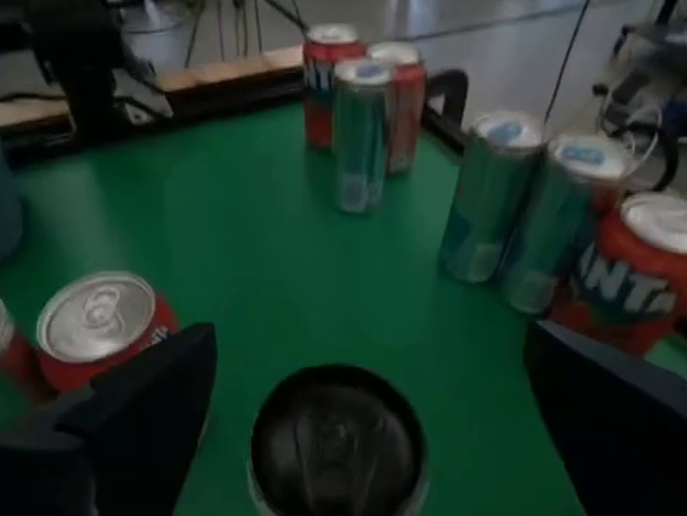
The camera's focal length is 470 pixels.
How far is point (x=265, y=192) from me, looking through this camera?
0.491m

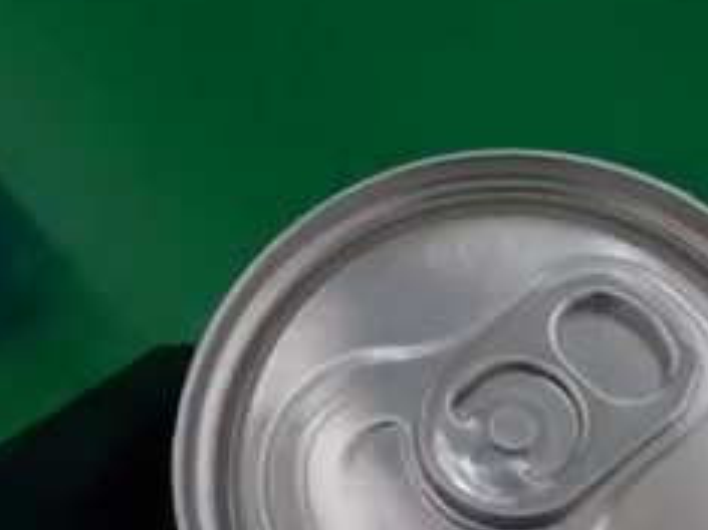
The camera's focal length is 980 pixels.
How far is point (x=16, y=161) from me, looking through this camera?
0.345m

